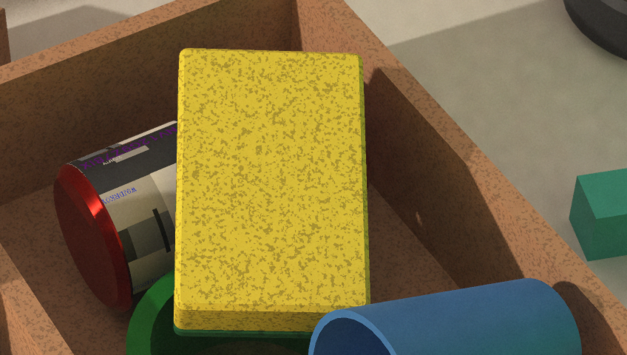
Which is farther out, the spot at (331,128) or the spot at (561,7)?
Farther: the spot at (561,7)
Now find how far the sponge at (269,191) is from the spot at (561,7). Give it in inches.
Looks like 10.8 inches.
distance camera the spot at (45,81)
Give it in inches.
It's 32.0 inches away.
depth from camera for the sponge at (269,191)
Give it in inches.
Approximately 29.0 inches.
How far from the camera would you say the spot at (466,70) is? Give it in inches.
Around 36.3 inches.
